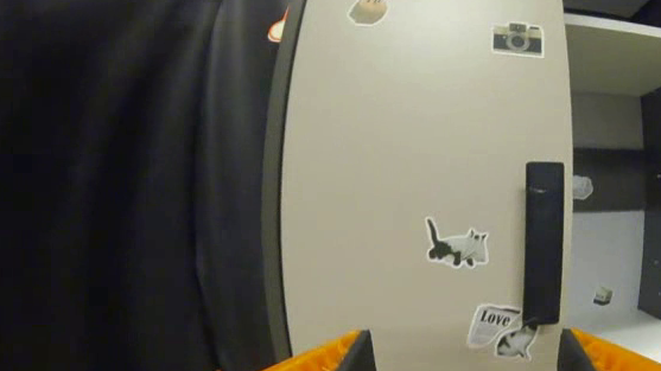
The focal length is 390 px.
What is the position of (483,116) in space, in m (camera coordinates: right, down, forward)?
(0.122, -0.064, 0.284)

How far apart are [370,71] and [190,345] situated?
0.803 m

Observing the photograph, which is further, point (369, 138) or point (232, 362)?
point (232, 362)

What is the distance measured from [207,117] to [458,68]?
0.704 meters

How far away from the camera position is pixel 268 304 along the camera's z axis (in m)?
0.337

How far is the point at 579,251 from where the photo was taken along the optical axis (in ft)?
1.736

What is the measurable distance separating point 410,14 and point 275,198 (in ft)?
0.719

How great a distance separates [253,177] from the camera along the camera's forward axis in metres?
0.828

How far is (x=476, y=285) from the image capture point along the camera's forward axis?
28.3 centimetres

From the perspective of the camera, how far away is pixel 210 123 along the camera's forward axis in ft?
2.821

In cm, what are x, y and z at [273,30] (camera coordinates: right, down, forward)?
(-16.0, -40.0, 82.7)

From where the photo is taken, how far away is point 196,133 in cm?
86.3

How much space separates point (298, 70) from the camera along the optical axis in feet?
1.093

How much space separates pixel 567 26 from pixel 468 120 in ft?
0.577

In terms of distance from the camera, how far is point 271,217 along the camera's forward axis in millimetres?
334

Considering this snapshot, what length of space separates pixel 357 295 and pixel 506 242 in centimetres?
13.5

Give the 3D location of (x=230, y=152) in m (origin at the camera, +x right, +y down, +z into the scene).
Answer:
(-0.231, -0.080, 0.844)

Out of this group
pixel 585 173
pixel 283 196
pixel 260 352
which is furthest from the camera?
pixel 260 352

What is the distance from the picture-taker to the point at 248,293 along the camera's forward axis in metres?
0.836

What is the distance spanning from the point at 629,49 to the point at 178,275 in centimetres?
93.7

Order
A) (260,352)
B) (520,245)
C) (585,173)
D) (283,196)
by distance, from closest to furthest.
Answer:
1. (520,245)
2. (283,196)
3. (585,173)
4. (260,352)

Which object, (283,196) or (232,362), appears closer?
(283,196)

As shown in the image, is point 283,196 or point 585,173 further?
point 585,173
